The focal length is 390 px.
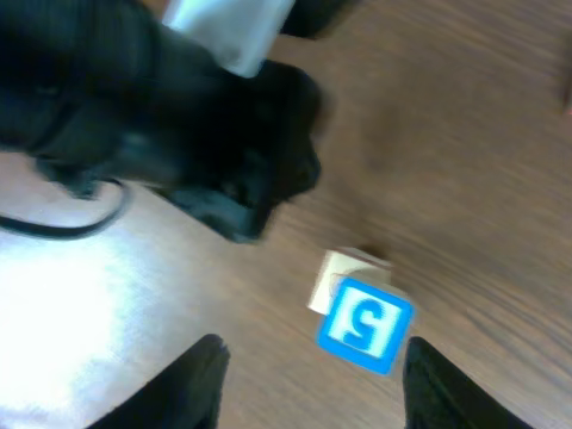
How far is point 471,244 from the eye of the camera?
24.8 centimetres

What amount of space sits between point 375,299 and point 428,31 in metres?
0.213

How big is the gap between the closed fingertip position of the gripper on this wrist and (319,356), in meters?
0.189

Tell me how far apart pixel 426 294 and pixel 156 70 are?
8.44 inches

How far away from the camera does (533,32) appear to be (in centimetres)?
24.6

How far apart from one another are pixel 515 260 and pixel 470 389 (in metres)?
0.211

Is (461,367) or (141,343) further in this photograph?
(141,343)

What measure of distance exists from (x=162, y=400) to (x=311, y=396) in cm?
23.2

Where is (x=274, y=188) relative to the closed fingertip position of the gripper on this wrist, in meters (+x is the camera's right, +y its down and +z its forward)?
(-0.010, -0.044, 0.044)

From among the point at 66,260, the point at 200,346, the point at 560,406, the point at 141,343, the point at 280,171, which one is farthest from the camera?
the point at 66,260

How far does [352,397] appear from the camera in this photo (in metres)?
0.263

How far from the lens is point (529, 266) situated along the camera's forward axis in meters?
0.238

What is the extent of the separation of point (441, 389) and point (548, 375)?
8.88 inches

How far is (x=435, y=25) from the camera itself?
26.4cm

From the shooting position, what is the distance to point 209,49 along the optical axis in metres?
0.142

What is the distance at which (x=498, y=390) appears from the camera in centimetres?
23.8

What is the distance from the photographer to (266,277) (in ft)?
0.938

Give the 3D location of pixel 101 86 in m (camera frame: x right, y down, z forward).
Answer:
(-0.049, -0.034, 0.106)

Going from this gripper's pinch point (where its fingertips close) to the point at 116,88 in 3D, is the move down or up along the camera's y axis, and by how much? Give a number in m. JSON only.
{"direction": "up", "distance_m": 0.069}

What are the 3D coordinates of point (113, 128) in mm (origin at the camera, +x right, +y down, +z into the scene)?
(-49, -25, 114)

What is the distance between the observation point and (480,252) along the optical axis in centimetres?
24.7

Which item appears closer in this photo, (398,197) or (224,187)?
(224,187)

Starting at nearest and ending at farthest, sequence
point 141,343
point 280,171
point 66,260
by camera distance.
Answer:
1. point 280,171
2. point 141,343
3. point 66,260

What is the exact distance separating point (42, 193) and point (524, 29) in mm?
398

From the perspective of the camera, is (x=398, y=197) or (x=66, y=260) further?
(x=66, y=260)

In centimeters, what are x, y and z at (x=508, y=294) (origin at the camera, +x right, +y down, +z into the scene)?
(14.4, 5.2, 24.0)

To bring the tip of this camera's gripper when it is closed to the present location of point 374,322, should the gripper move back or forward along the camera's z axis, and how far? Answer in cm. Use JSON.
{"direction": "forward", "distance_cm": 4.8}
